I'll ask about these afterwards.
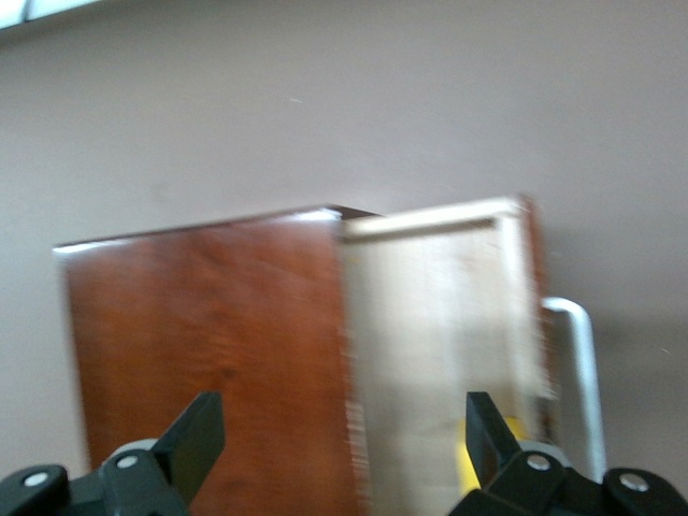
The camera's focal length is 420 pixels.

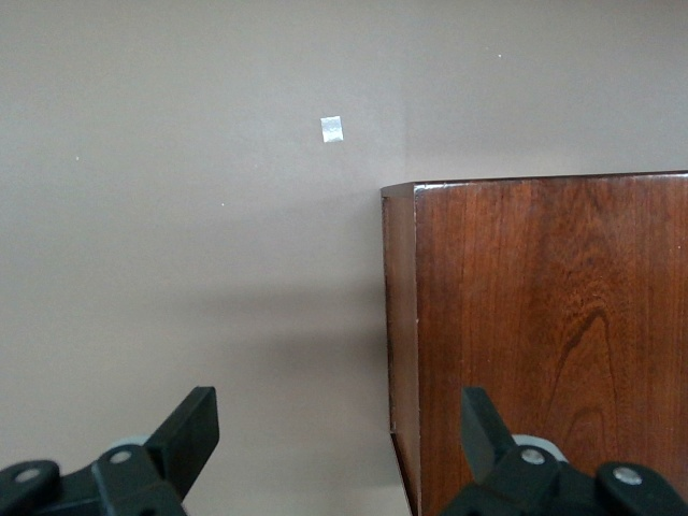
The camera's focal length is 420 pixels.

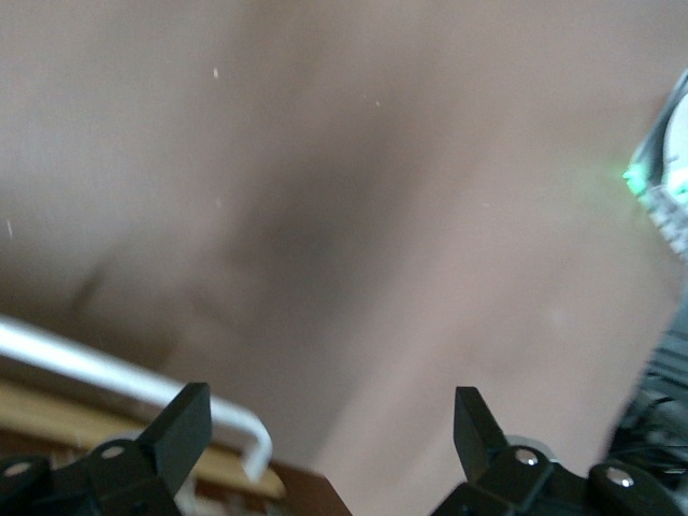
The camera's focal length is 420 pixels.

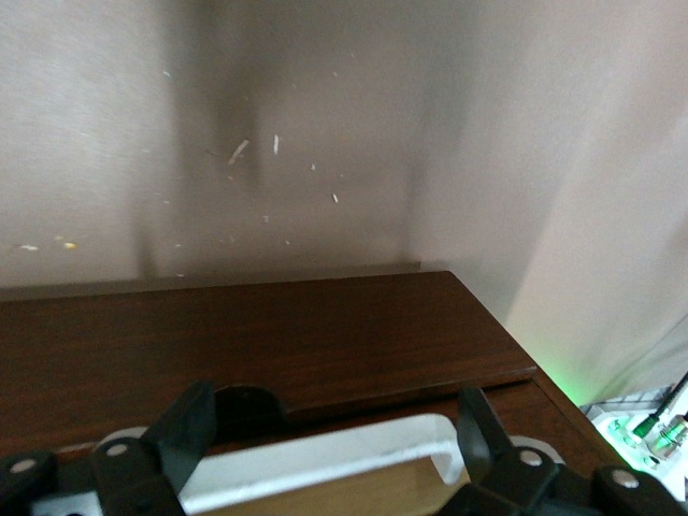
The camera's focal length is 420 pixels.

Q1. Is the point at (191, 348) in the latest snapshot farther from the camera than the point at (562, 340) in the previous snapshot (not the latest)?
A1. nope

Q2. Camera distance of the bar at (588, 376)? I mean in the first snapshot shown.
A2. 440 mm

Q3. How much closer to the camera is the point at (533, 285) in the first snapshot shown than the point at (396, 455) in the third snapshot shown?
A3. 176 mm

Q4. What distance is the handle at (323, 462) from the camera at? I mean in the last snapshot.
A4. 133 mm

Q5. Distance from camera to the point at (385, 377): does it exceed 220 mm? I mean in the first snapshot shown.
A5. yep

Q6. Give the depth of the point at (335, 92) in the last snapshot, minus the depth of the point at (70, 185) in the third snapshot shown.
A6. -83 mm

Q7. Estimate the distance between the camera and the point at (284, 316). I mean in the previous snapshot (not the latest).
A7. 400 mm

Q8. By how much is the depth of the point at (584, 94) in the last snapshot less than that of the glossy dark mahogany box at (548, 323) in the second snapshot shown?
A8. 73 mm

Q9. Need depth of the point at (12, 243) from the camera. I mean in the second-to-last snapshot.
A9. 302 mm

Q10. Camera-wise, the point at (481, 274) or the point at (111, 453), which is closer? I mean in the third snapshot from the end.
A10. the point at (111, 453)

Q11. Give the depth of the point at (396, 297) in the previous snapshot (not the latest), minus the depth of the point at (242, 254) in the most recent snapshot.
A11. 186 mm

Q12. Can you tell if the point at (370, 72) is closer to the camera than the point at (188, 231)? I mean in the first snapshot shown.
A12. nope

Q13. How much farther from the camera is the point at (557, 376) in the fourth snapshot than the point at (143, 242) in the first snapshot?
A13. 130 mm

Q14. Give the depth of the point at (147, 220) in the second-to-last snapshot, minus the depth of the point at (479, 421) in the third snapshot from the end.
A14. 212 mm

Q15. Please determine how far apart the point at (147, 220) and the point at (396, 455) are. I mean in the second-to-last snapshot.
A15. 372 mm

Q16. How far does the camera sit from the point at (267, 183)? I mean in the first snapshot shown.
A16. 533 mm

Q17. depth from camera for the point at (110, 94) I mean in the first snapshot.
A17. 595 mm

